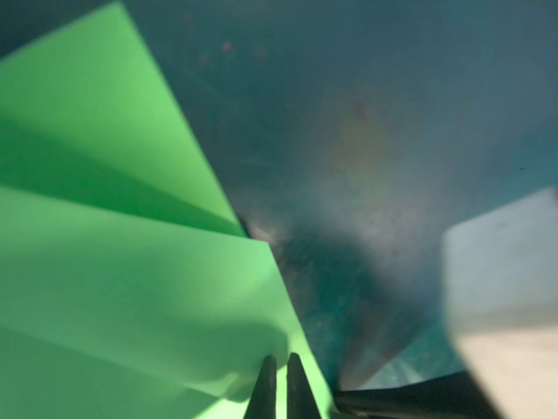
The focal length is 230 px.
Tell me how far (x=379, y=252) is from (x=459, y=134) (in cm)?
7.3

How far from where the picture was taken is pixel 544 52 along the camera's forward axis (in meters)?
0.144

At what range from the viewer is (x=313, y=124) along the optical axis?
87 millimetres

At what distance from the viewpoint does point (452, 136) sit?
4.83 inches

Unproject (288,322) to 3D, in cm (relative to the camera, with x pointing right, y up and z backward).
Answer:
(0.4, -4.3, -9.4)

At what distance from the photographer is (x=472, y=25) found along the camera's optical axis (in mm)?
112

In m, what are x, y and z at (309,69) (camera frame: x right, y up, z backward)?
(0.011, 0.045, -0.082)

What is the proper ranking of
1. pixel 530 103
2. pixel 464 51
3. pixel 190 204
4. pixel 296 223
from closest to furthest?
pixel 190 204
pixel 296 223
pixel 464 51
pixel 530 103

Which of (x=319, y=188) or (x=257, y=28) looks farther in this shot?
(x=319, y=188)

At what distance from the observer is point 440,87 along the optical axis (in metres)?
0.111

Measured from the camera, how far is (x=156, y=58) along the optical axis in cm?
6.4

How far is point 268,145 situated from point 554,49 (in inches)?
7.97

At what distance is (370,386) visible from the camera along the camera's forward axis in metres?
0.136

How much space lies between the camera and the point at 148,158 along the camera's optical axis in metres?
0.062

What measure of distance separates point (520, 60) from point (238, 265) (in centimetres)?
18.9

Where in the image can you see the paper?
(95, 254)

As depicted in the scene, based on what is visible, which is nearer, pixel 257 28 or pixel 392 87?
pixel 257 28

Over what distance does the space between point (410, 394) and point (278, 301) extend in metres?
0.075
